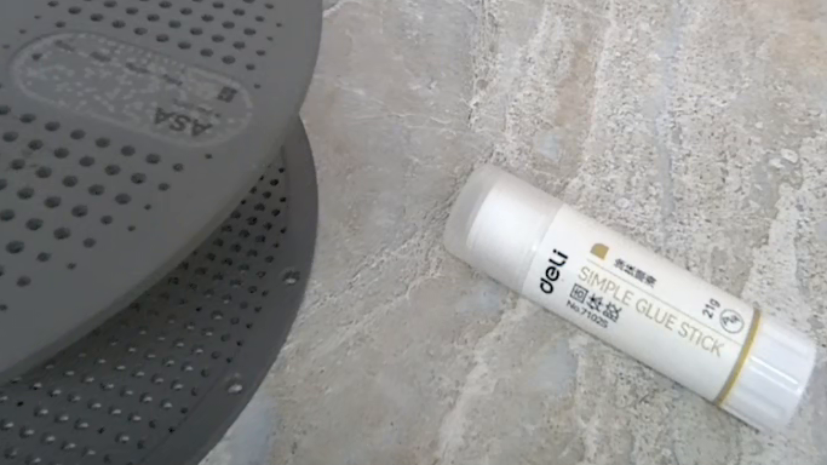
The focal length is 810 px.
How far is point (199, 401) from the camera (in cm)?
18.0
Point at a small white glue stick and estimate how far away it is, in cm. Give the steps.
Pixel: (627, 294)
Endpoints: (455, 204), (804, 393)
Size in the image = sqrt((804 - 455)**2 + (393 - 204)**2) = 397 px
Physical size ~ 9.6 cm
Depth = focal length * physical size / size in the image = 810 * 9.6 / 397 = 19.6 cm
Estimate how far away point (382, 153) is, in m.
0.25
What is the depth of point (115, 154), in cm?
13.4
